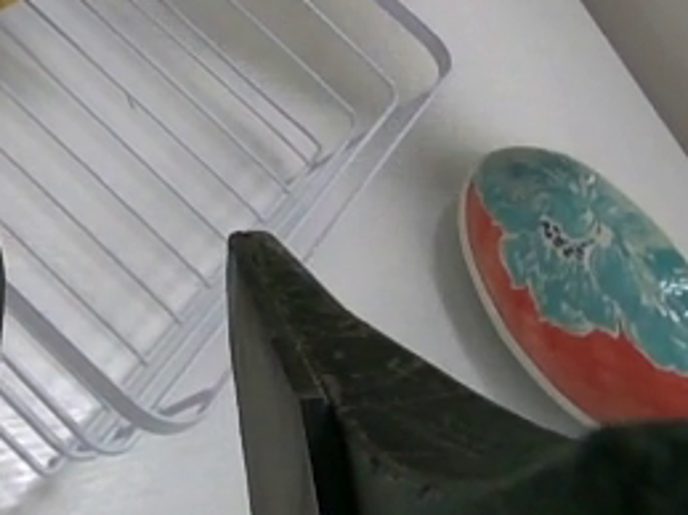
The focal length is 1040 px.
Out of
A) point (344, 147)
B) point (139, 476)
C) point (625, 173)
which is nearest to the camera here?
point (139, 476)

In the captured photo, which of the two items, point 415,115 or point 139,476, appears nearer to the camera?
point 139,476

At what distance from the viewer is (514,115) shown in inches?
31.24

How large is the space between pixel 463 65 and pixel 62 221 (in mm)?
396

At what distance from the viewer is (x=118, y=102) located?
1.822 feet

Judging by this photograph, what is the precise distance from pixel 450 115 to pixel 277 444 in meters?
0.659

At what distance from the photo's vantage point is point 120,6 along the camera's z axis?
598 mm

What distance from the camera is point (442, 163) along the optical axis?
705 millimetres

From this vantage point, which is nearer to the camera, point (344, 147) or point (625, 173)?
point (344, 147)

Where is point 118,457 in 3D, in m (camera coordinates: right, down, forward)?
(-0.096, 0.086, 0.446)

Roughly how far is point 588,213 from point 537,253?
0.067 meters

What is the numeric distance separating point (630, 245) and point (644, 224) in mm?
25

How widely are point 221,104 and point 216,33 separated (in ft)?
0.200

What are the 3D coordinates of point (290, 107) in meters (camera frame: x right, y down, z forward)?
(-0.033, -0.093, 0.642)

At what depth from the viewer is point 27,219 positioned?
1.571 feet

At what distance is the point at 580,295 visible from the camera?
2.278 feet

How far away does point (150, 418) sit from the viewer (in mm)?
332

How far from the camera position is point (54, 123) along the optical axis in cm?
51.9

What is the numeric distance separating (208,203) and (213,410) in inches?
4.72

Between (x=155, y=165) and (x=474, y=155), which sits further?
(x=474, y=155)

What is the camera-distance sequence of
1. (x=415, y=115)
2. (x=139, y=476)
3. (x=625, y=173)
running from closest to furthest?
1. (x=139, y=476)
2. (x=415, y=115)
3. (x=625, y=173)

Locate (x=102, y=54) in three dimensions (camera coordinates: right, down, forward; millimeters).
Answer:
(-135, -114, 567)

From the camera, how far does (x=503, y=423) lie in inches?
3.31
